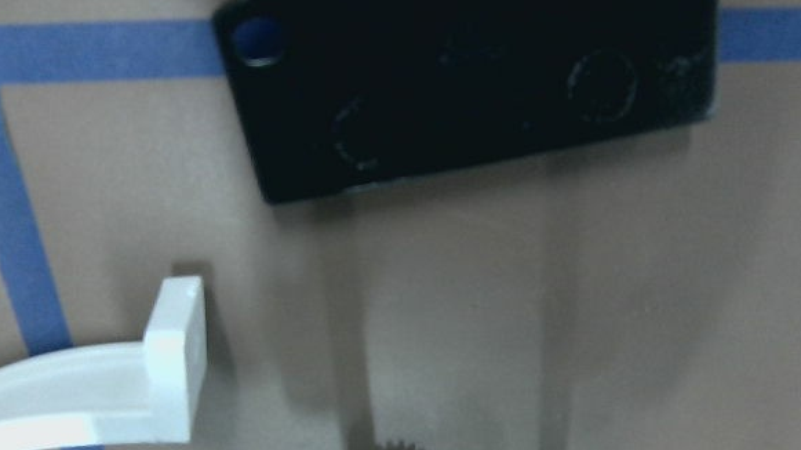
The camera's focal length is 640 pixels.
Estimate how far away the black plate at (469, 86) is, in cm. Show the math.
Actual size: about 8.9 cm
Opposite edges: (233, 97), (713, 97)
Size in the image = 713 - 233 = 480 px
Depth = focal length * actual size / size in the image = 640 * 8.9 / 480 = 11.9 cm
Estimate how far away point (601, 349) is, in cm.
15.8
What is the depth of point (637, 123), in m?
0.12
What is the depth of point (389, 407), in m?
0.16
